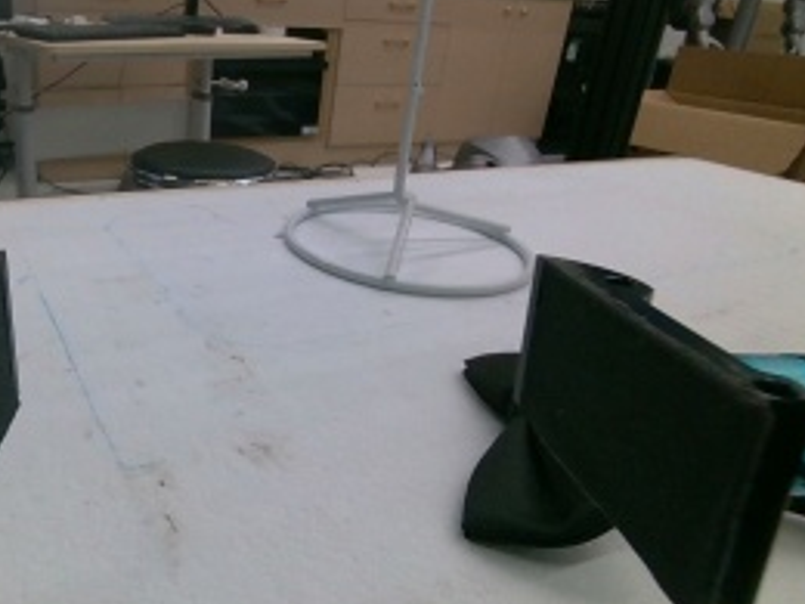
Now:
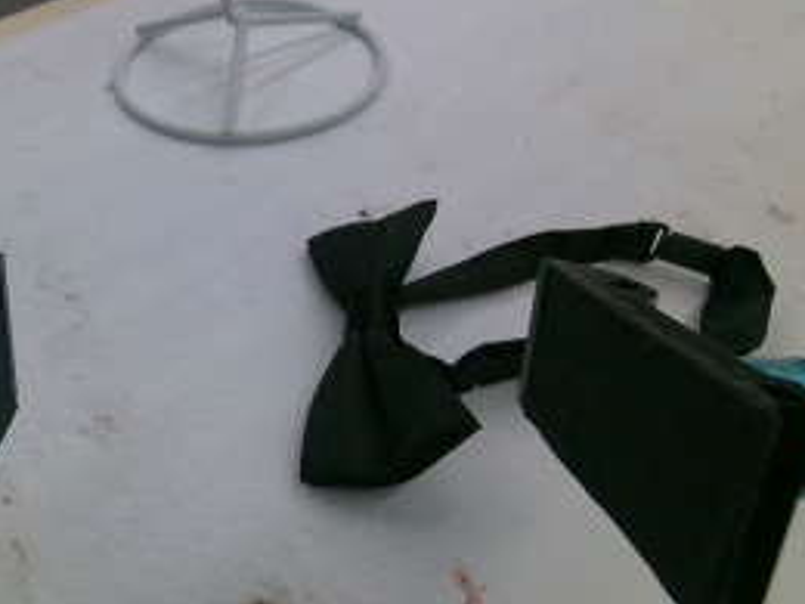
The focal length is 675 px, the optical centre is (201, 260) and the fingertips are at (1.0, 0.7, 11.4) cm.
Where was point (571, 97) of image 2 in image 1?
[721, 320]
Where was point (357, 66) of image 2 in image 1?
[507, 263]
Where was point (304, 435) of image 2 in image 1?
[465, 499]
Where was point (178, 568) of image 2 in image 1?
[330, 574]
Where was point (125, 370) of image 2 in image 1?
[284, 416]
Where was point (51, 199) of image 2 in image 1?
[222, 293]
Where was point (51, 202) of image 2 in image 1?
[222, 295]
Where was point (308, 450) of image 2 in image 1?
[469, 510]
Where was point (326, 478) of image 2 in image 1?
[490, 532]
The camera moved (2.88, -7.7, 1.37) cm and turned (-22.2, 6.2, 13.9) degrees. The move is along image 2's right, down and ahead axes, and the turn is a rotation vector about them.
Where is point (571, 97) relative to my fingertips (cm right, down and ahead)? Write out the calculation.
In image 1: (721, 320)
Lens distortion: small
With the camera's turn undone = (721, 320) rotated by (22.2, -6.2, -13.9) degrees = (614, -62)
Disparity in y = -62 - 97 = -159 px
Pixels from centre = -62 - 260 = -322 px
Depth = (focal length * move down - pixels from centre * move ahead) / disparity = (675 * (-7.7) - (-322) * 1.37) / (-159) = (-5197.5 - (-441.14)) / (-159) = -4756.36 / (-159) = 29.9 cm
Right of the camera = (x - centre x) * depth / focal length = (571 - 201) * 29.9 / 675 = 16.4 cm
Down from the camera = (y - centre y) * depth / focal length = (97 - 260) * 29.9 / 675 = -7.2 cm
Offset = (right, down, depth) - fingertips = (16.4, -7.2, 29.9) - (1.0, 0.7, 11.4) = (15.4, -7.9, 18.5) cm
Between the fingers? no
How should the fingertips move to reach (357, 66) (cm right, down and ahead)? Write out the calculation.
In image 1: (507, 263)
Lens distortion: small
With the camera's turn undone = (507, 263) rotated by (22.2, -6.2, -13.9) degrees = (406, -76)
Disparity in y = -76 - 66 = -142 px
Pixels from centre = -76 - 260 = -336 px
Depth = (focal length * move down - pixels from centre * move ahead) / disparity = (675 * (-7.7) - (-336) * 1.37) / (-142) = (-5197.5 - (-460.32)) / (-142) = -4737.18 / (-142) = 33.4 cm
Right of the camera = (x - centre x) * depth / focal length = (357 - 201) * 33.4 / 675 = 7.7 cm
Down from the camera = (y - centre y) * depth / focal length = (66 - 260) * 33.4 / 675 = -9.6 cm
Offset = (right, down, depth) - fingertips = (7.7, -9.6, 33.4) - (1.0, 0.7, 11.4) = (6.7, -10.3, 22.0) cm
Between the fingers? no
